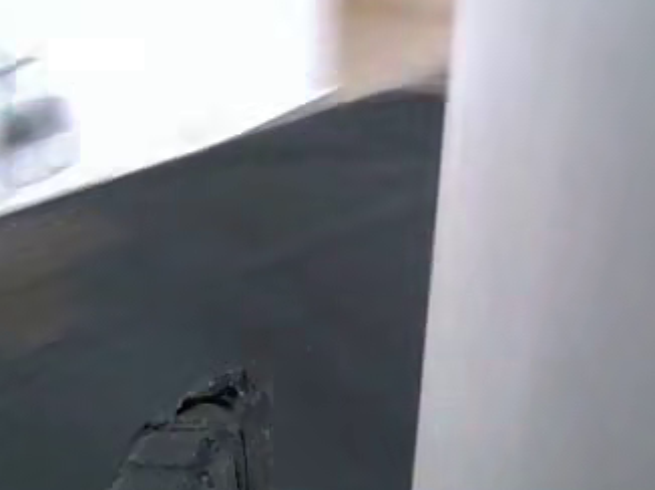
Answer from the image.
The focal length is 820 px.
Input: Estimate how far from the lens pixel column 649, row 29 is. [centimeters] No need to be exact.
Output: 4 centimetres
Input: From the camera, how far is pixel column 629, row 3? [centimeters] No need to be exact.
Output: 4 centimetres
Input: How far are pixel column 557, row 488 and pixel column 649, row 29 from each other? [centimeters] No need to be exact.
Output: 3 centimetres
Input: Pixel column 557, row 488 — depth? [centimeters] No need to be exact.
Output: 5 centimetres
